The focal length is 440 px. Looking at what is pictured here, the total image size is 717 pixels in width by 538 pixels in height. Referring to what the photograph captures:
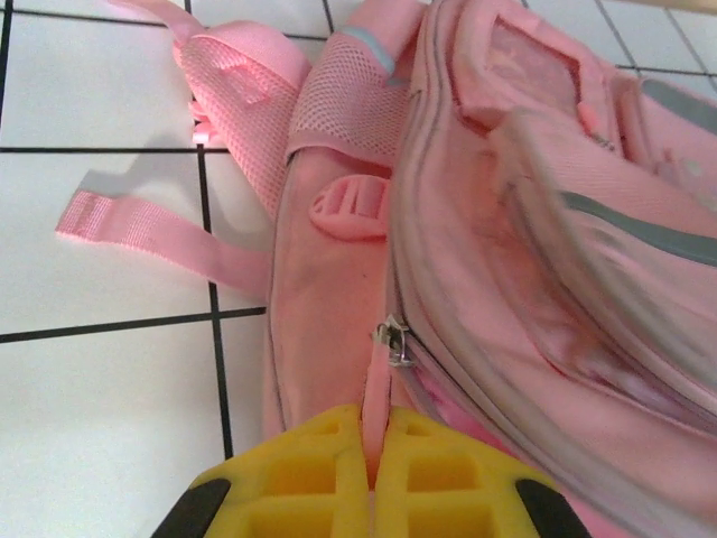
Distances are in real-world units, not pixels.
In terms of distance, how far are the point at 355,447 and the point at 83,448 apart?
0.537 feet

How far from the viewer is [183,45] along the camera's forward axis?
25.6 cm

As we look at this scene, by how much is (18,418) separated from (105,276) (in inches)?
2.72

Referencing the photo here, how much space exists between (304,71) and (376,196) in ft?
0.38

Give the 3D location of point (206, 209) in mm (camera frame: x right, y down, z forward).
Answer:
(-82, -34, 242)

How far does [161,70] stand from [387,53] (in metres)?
0.14

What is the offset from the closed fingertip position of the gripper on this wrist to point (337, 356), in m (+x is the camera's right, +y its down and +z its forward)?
(-0.009, -0.001, 0.077)

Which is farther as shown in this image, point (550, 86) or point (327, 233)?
point (550, 86)

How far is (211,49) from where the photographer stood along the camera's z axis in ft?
0.82

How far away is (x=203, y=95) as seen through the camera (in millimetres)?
246

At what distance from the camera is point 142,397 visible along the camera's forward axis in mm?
196

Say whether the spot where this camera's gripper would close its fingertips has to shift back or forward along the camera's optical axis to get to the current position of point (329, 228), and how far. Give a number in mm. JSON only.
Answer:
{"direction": "forward", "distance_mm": 101}

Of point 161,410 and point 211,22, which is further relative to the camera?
point 211,22

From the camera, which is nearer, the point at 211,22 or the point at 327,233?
the point at 327,233

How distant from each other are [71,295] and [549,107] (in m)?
0.29

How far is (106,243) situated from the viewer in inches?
8.64

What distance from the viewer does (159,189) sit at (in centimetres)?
23.9

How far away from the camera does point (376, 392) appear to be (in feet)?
0.29

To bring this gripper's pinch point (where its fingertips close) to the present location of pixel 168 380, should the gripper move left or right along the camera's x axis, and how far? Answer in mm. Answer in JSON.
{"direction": "left", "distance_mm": 87}

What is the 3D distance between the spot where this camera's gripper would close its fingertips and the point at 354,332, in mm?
83

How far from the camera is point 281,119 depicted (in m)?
0.25

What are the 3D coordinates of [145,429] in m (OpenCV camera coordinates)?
(-0.092, 0.069, 0.192)

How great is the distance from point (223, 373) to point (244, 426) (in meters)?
0.03

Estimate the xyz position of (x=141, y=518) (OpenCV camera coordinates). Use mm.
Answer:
(-87, 100, 178)

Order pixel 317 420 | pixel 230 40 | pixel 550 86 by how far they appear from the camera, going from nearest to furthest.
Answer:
pixel 317 420, pixel 230 40, pixel 550 86

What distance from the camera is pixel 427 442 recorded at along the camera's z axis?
0.08m

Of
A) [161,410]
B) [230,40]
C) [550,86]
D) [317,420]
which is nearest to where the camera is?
[317,420]
